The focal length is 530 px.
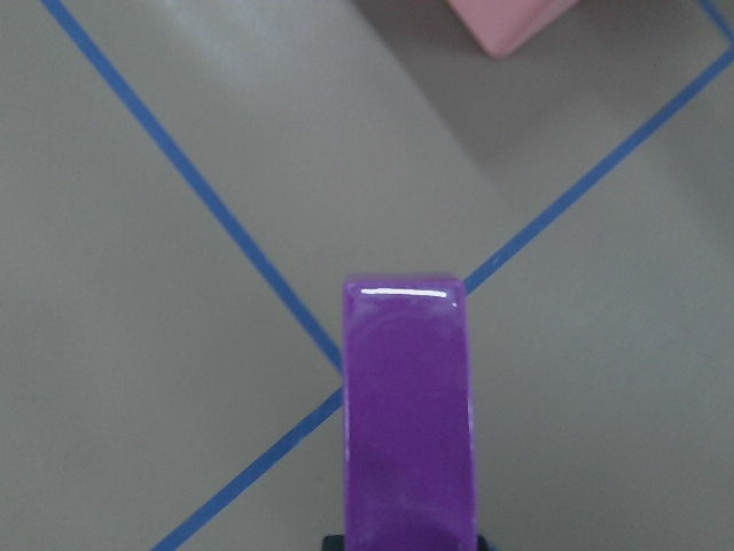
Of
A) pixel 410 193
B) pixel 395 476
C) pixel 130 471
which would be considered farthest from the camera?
pixel 410 193

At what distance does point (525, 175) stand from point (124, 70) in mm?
286

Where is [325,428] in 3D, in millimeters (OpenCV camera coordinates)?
(-28, 98, 349)

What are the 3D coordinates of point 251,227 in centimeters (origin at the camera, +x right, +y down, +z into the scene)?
(-7.7, -3.4, 35.6)

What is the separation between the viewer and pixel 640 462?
382 millimetres

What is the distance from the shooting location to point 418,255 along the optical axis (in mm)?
371

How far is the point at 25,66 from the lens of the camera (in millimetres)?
343

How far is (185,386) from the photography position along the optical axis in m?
0.339

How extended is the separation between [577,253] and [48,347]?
0.360 meters

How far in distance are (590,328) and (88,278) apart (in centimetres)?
34.2

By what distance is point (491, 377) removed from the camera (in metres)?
0.371

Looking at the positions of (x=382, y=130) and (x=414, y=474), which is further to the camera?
(x=382, y=130)

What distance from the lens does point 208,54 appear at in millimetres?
363

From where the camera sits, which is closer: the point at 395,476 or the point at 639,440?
the point at 395,476

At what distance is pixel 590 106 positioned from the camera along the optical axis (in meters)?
0.402

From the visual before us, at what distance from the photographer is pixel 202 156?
356 millimetres

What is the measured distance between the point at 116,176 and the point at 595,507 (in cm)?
39.6

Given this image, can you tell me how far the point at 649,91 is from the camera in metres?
0.411

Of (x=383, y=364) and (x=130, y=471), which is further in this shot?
(x=130, y=471)

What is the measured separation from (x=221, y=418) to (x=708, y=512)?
0.354 metres

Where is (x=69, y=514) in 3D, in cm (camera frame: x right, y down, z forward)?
(-18.1, 14.3, 32.1)

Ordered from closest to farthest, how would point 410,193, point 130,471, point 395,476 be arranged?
point 395,476, point 130,471, point 410,193

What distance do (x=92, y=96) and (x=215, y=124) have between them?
0.080 meters
